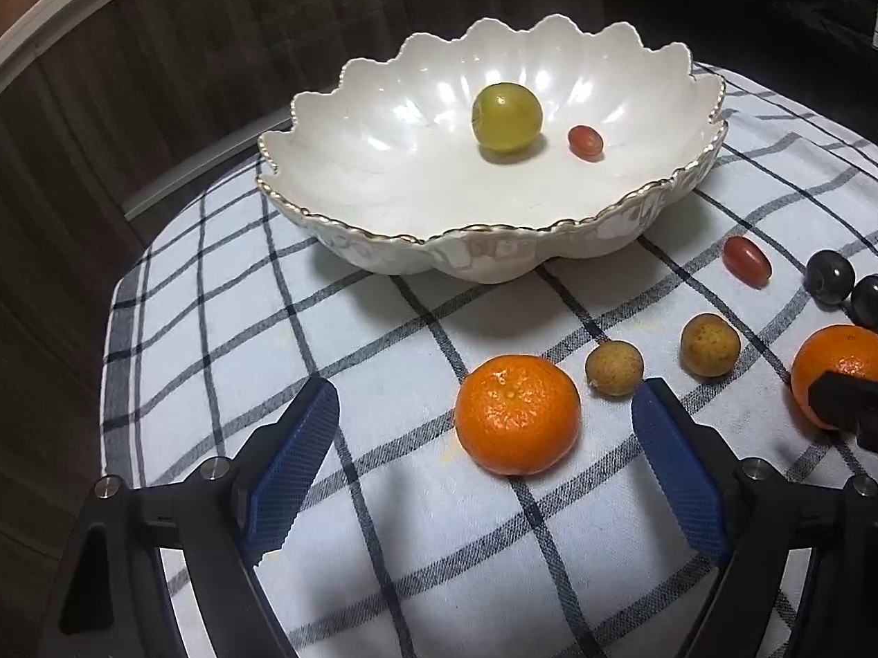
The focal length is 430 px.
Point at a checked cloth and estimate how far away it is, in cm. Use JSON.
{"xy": [422, 573], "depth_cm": 12.1}
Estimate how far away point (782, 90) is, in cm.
50.1
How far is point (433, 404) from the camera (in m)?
0.171
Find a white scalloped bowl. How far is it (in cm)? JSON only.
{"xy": [379, 167], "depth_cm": 29.2}
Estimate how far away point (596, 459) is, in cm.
14.4
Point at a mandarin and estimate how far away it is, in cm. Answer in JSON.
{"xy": [518, 407], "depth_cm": 13.1}
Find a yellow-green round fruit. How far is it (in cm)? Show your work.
Position in the image: (507, 114)
Edges: (471, 117), (542, 117)
Apparent size = 542 - 471 = 71 px
Real size ≈ 4.5 cm
Depth = focal length * real size / apparent size = 430 * 4.5 / 71 = 27.3 cm
